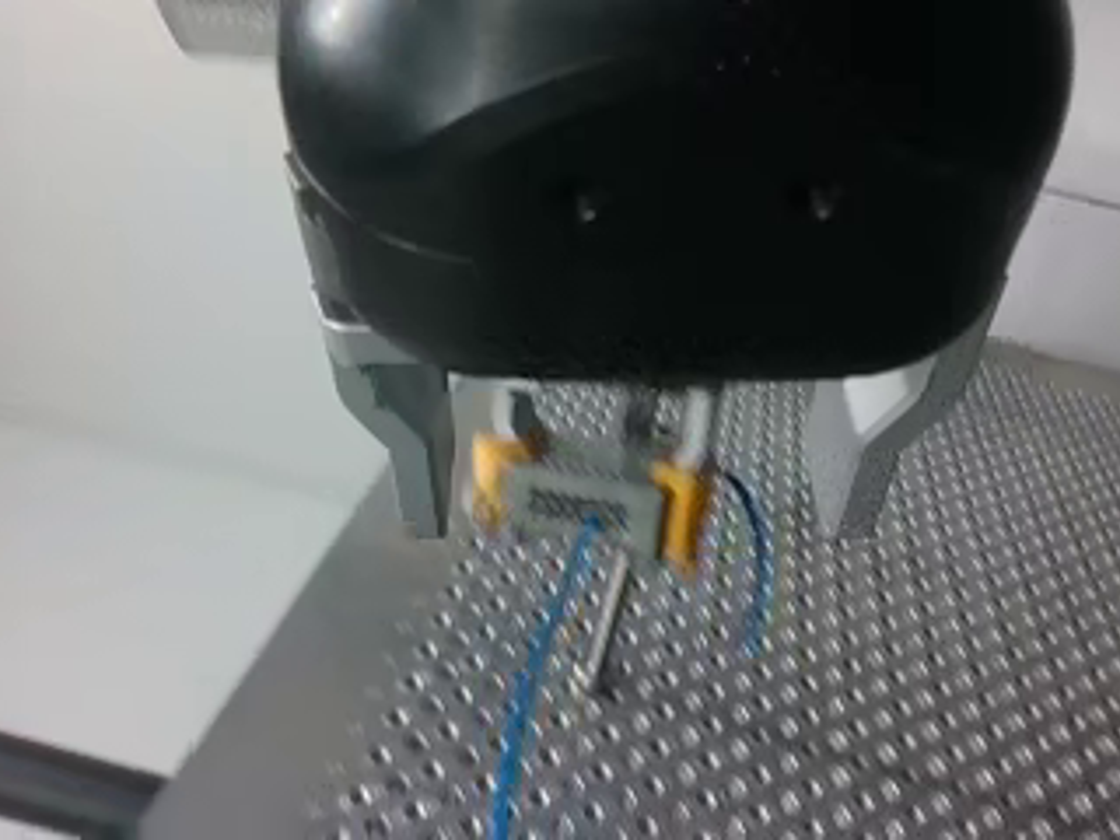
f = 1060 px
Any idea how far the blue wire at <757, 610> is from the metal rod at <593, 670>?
I get 0.103 metres.
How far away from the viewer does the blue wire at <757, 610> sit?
The blue wire at <757, 610> sits about 0.500 metres away.
